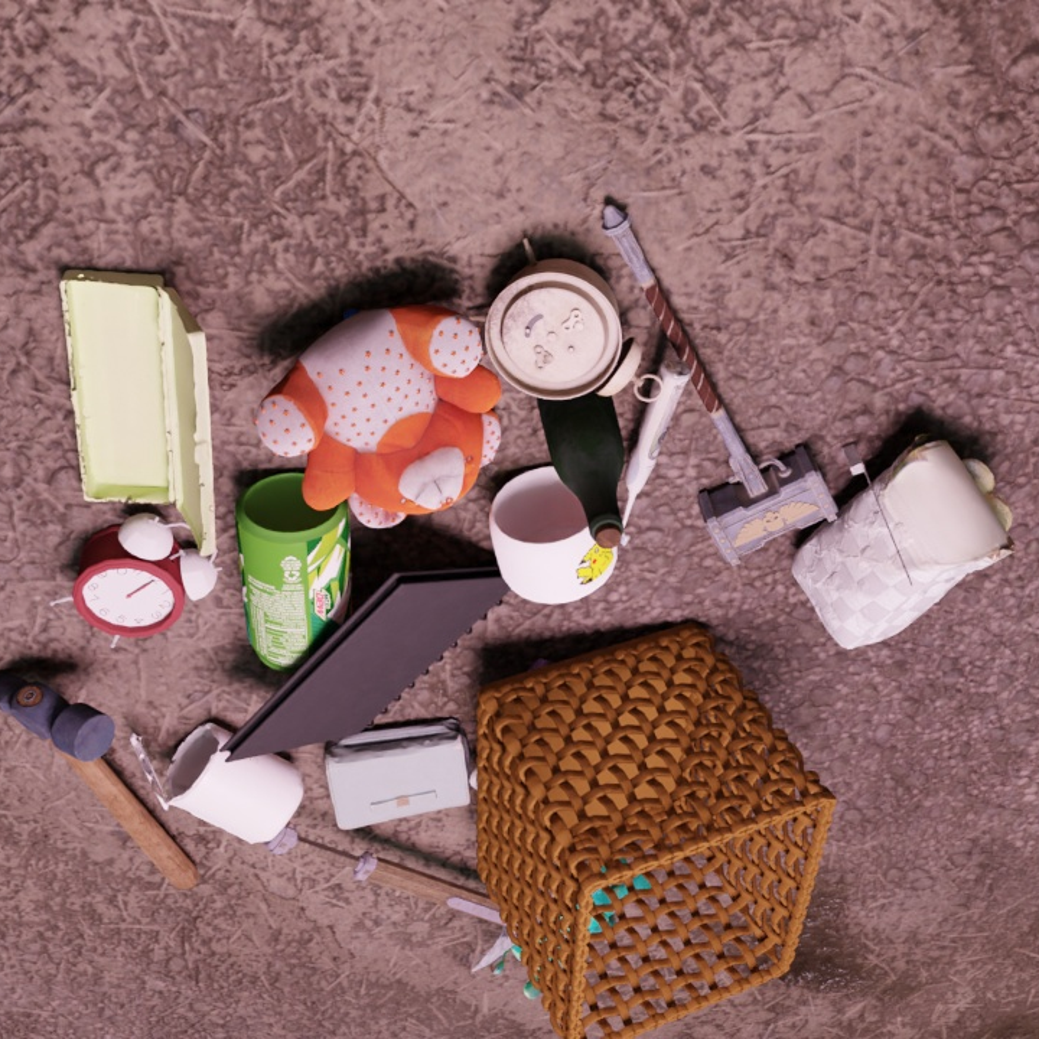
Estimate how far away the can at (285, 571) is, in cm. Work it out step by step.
Edge pixels: (280, 472), (295, 665)
Actual size: about 14.9 cm
Apparent size = sqrt((295 - 280)^2 + (665 - 472)^2) = 194 px
Focal length: about 1320 px
Distance from the camera = focal length * actual size / apparent size = 1320 * 14.9 / 194 = 101.4 cm
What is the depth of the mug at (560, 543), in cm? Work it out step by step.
Edge pixels: (503, 485), (588, 596)
Actual size: about 10.8 cm
Apparent size = sqrt((588 - 503)^2 + (596 - 485)^2) = 140 px
Distance from the camera = focal length * actual size / apparent size = 1320 * 10.8 / 140 = 101.8 cm
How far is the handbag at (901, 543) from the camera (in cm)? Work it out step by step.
Edge pixels: (811, 604), (994, 476)
Actual size: about 18.1 cm
Apparent size = sqrt((994 - 811)^2 + (604 - 476)^2) = 223 px
Distance from the camera = focal length * actual size / apparent size = 1320 * 18.1 / 223 = 107.1 cm
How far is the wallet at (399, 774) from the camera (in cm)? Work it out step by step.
Edge pixels: (328, 787), (471, 757)
Actual size: about 13.3 cm
Apparent size = sqrt((471 - 328)^2 + (787 - 757)^2) = 146 px
Distance from the camera = focal length * actual size / apparent size = 1320 * 13.3 / 146 = 120.2 cm
